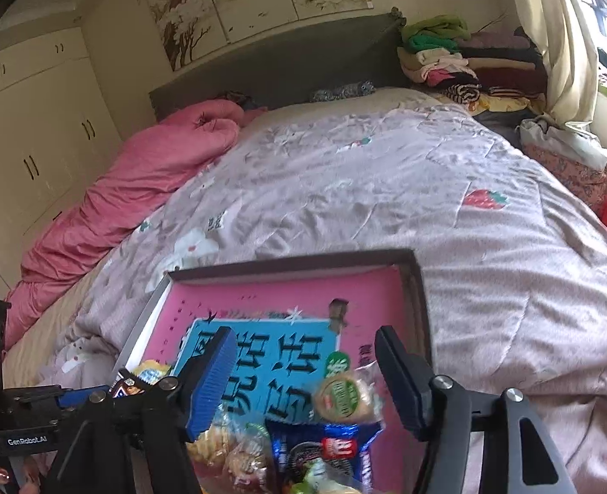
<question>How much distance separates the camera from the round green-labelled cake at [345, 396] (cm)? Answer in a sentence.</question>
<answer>The depth is 14.5 centimeters.</answer>
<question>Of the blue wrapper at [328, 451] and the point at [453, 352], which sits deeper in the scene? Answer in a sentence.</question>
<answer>The point at [453, 352], it's more distant.</answer>
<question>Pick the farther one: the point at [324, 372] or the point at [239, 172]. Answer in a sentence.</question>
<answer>The point at [239, 172] is further away.</answer>
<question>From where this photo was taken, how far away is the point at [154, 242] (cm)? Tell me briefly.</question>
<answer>Roughly 48.3 centimeters from the viewpoint.</answer>
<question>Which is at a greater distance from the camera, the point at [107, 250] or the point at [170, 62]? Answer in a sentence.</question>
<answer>The point at [170, 62] is the more distant one.</answer>
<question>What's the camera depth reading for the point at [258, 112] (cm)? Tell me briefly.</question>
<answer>Somewhere near 171.3 centimeters.</answer>
